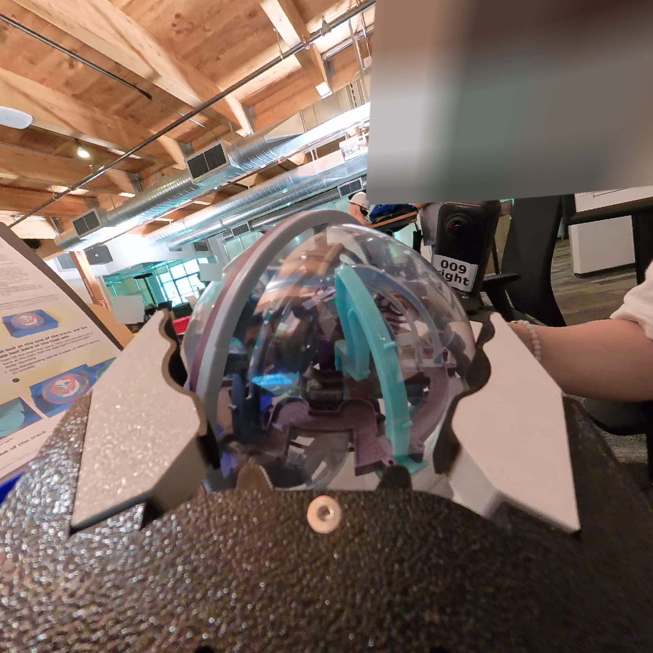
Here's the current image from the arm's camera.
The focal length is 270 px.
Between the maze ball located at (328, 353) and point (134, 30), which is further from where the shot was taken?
Point (134, 30)
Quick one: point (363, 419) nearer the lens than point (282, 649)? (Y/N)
N
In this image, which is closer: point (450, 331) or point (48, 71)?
Point (450, 331)
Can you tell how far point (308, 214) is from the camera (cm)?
Roughly 13.2 cm
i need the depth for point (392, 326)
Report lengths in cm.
Roughly 12.5 cm
